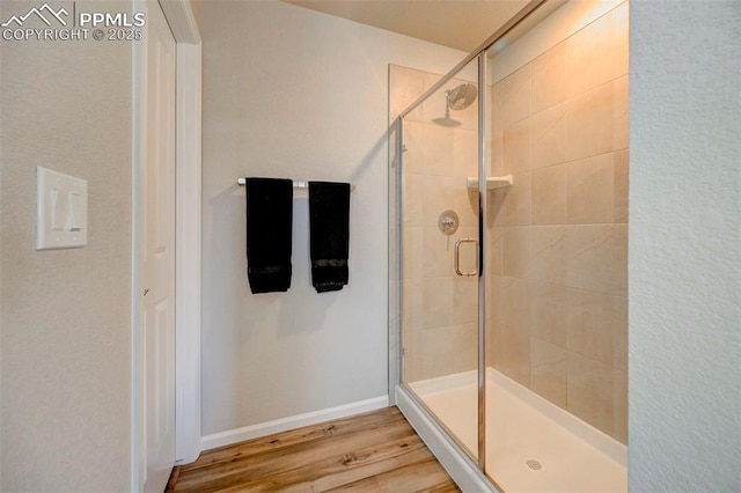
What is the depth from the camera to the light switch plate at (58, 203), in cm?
46.7
